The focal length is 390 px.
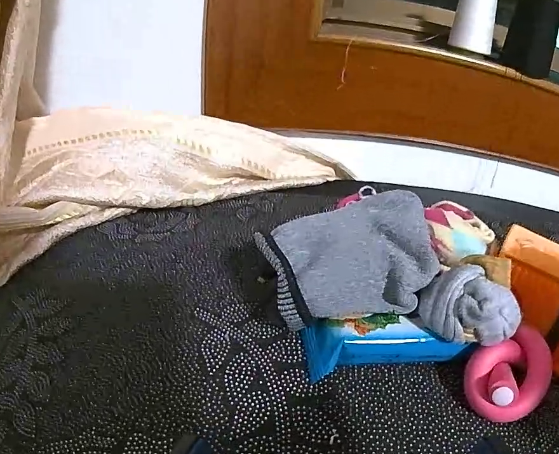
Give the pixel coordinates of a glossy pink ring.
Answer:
(509,366)

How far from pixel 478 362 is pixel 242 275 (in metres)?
0.16

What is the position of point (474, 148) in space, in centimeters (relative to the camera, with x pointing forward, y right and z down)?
(41.1, 21.8, -10.3)

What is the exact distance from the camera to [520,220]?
0.37 metres

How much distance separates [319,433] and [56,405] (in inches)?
5.76

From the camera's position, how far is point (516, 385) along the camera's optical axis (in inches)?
6.11

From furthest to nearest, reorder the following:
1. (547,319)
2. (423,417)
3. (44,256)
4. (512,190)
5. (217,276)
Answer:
(512,190) → (44,256) → (217,276) → (547,319) → (423,417)

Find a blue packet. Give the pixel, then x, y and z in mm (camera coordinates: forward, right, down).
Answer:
[380,347], at (191, 52, 62)

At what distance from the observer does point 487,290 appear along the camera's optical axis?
0.17m

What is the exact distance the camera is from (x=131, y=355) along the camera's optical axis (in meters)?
0.21

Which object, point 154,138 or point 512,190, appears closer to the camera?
point 154,138

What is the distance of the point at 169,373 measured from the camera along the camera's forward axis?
196mm

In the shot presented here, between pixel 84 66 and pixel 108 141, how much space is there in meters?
0.13

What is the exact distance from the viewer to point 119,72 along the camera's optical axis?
394 millimetres

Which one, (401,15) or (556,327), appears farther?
(401,15)

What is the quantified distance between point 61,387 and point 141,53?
34.3 centimetres

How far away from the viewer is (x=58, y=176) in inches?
12.49

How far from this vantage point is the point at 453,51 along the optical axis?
36.7 centimetres

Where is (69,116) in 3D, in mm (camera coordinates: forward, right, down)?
(366, -223, -131)
